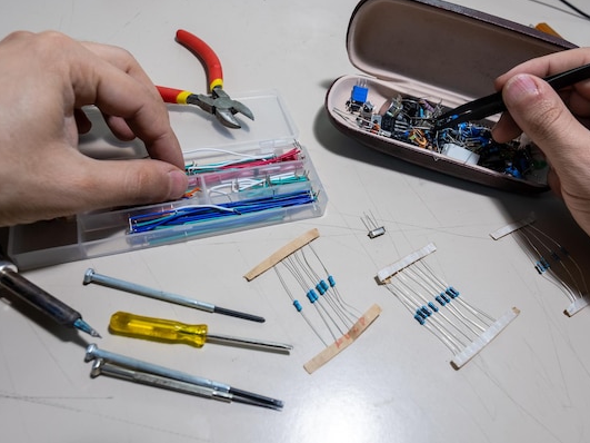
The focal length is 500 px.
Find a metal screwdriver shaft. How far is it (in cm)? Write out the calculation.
Pixel: (175, 374)
Endpoints: (86, 350), (281, 403)
Span in pixels = sqrt((281 - 86)**2 + (403 - 350)**2) = 202 px
Physical span ~ 9.3 cm
Distance = focal length * physical span / span in pixels = 500 * 9.3 / 202 = 23.0 cm
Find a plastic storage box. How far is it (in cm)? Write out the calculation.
Pixel: (208, 198)
Endpoints: (12, 258), (303, 149)
Span in pixels = sqrt((303 - 12)**2 + (258 - 149)**2) = 311 px
Physical span ~ 18.0 cm
Distance = focal length * physical span / span in pixels = 500 * 18.0 / 311 = 28.9 cm
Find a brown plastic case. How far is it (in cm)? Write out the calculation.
Pixel: (432, 68)
Endpoints: (348, 41), (543, 173)
Span in pixels = sqrt((543 - 348)**2 + (173 - 41)**2) = 235 px
Physical span ~ 14.9 cm
Distance = focal length * physical span / span in pixels = 500 * 14.9 / 235 = 31.7 cm
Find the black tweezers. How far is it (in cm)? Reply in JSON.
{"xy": [552, 80], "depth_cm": 28.2}
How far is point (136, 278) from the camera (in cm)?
26.0
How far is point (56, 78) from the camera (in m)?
0.218
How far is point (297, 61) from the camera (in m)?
0.380
